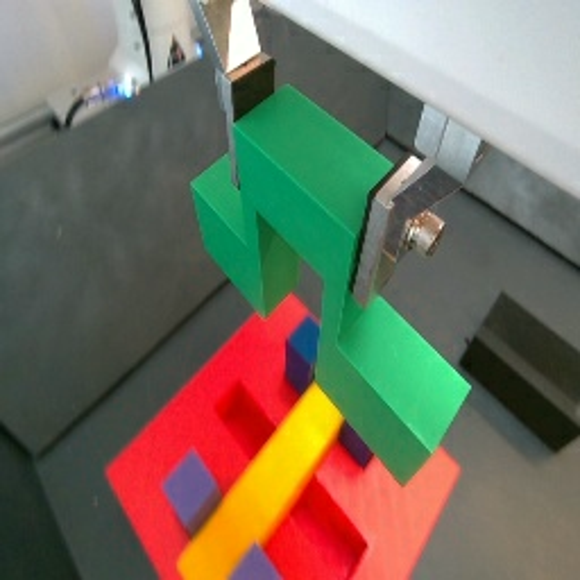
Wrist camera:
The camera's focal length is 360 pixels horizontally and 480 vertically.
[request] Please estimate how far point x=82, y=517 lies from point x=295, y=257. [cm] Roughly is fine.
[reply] 31 cm
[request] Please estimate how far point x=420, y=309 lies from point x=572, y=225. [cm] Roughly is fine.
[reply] 26 cm
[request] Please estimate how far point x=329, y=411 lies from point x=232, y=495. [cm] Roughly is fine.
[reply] 10 cm
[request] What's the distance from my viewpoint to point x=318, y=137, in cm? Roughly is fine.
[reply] About 14 cm from the camera.
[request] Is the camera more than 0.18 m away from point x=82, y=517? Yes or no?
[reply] Yes
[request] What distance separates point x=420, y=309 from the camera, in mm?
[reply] Maybe 474 mm.
